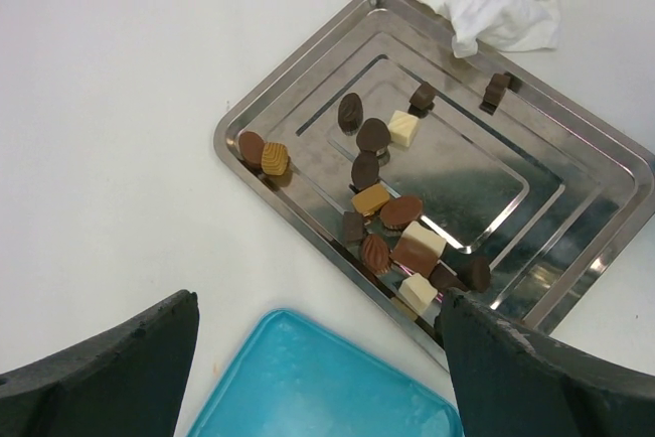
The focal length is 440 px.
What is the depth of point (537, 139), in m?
0.394
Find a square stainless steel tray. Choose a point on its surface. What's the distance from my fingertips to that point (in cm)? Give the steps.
Where the fingertips would meet: pixel (317, 297), depth: about 14.9 cm
Square stainless steel tray: pixel (534, 181), depth: about 38.3 cm
Forward = object depth - fingertip depth = 38.3 - 14.9 = 23.4 cm
Right of the fingertips: about 18.9 cm
Down from the fingertips: about -7.3 cm
Total distance = sqrt(forward^2 + right^2 + down^2) = sqrt(23.4^2 + 18.9^2 + (-7.3)^2) = 31.0 cm
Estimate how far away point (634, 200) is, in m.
0.365
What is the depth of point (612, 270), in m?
0.354
